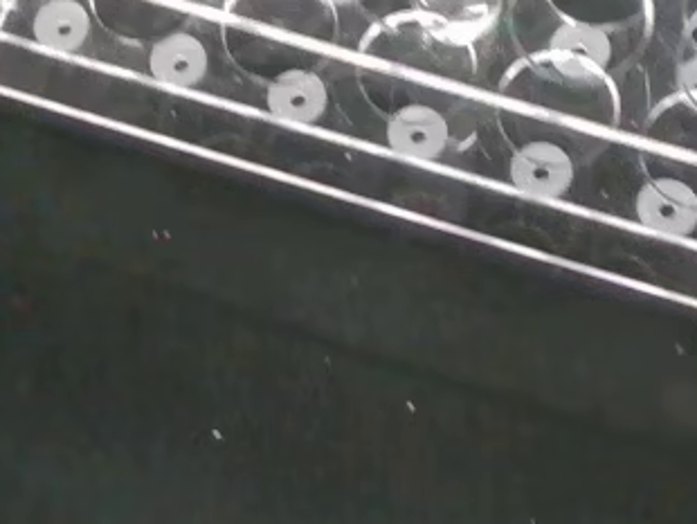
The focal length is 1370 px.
What depth would a depth sensor at the camera report for the surface at (x=666, y=471) (millimetres)? Number only.
242
depth of the surface at (x=630, y=342)
Use millimetres. Number only.
249
How far is the surface at (x=664, y=500) from me, looking through this camera (millimetres)? Number only.
241
